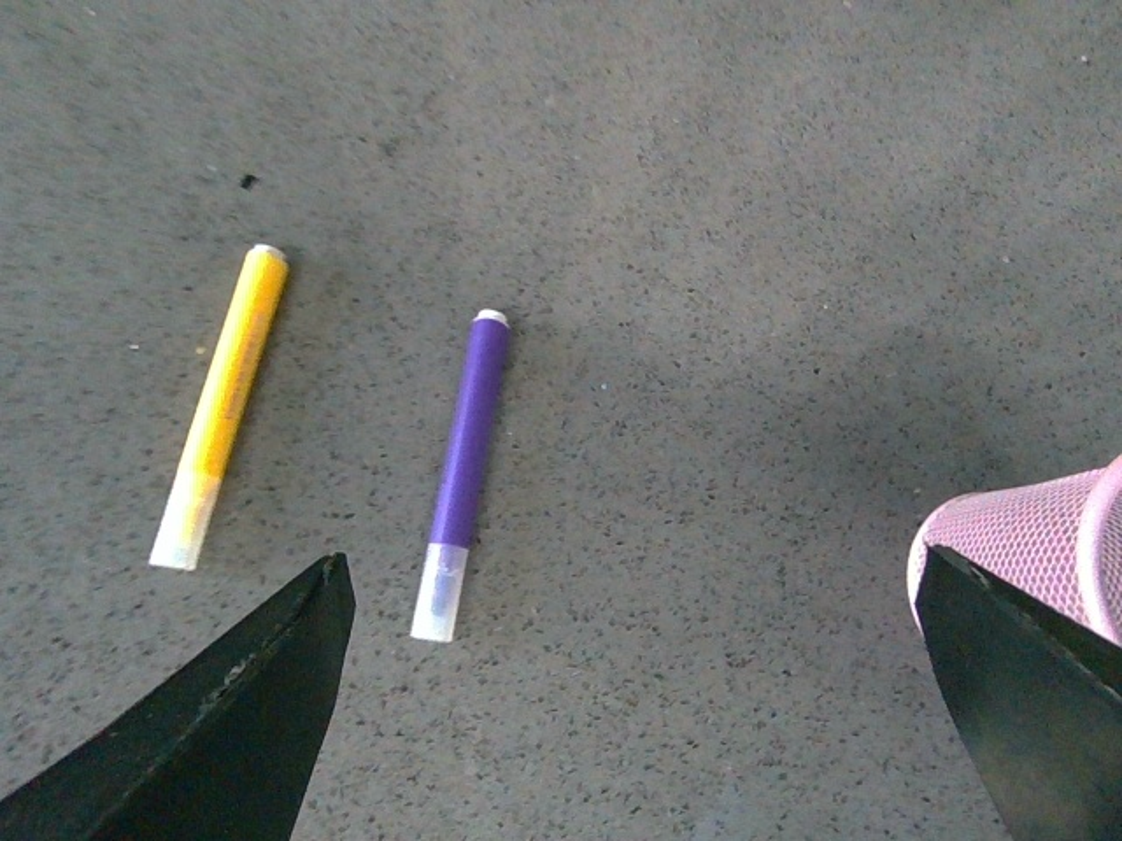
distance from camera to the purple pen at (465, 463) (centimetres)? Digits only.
27.4
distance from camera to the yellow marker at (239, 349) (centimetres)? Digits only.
27.4
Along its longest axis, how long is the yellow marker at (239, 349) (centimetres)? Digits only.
13.1
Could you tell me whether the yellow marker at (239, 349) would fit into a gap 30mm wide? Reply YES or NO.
YES.
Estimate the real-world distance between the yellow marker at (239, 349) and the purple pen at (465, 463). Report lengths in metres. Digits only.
0.100
